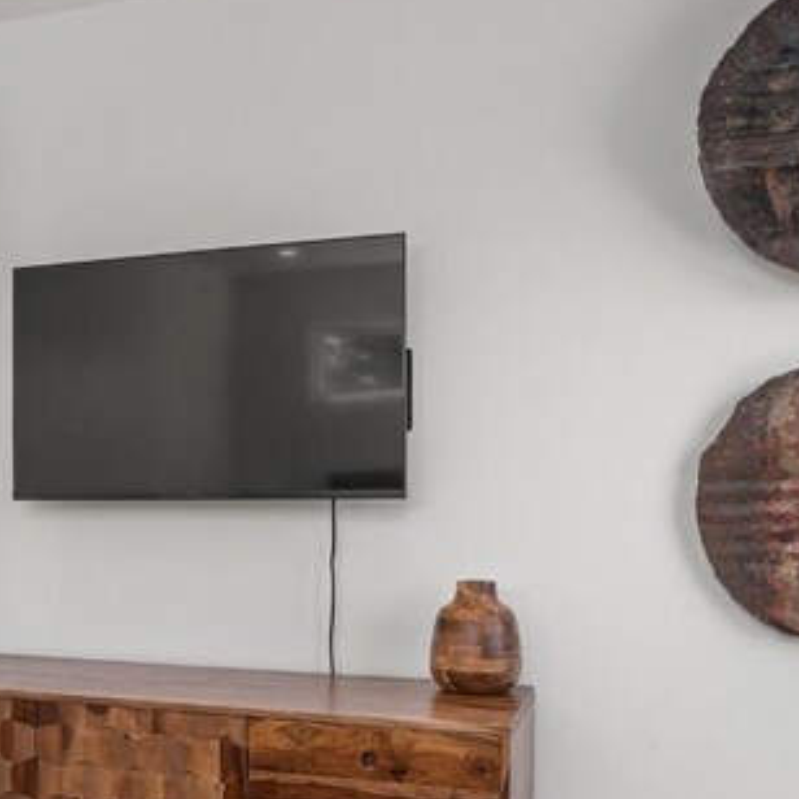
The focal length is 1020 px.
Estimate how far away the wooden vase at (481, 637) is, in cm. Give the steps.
Endpoints: (475, 579), (475, 695)
Physical size ≈ 23.2 cm
Apparent size = 695 − 579 = 116 px
Depth = focal length × physical size ÷ apparent size = 1020 × 23.2 ÷ 116 = 204.0 cm
